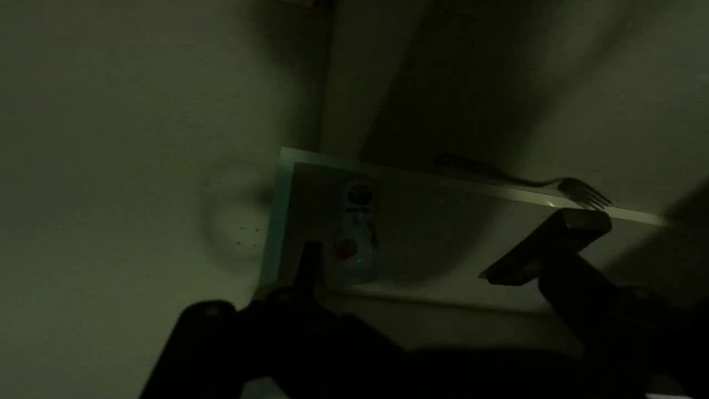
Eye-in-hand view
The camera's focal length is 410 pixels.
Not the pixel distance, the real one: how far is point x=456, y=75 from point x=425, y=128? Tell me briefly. They're about 6.0 centimeters apart.
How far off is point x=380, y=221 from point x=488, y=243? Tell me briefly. Roughly 14.5 centimeters in a straight line.
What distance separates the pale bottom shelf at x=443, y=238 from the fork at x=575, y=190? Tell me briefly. That's roughly 15.4 centimeters.
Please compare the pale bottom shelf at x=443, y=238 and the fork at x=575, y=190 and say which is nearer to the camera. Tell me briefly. The fork is closer.
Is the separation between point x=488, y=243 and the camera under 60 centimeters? yes
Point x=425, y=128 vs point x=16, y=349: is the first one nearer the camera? yes
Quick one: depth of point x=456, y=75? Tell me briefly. Roughly 28.6 centimeters from the viewpoint.
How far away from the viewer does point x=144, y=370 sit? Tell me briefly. Maybe 65.0 centimeters.
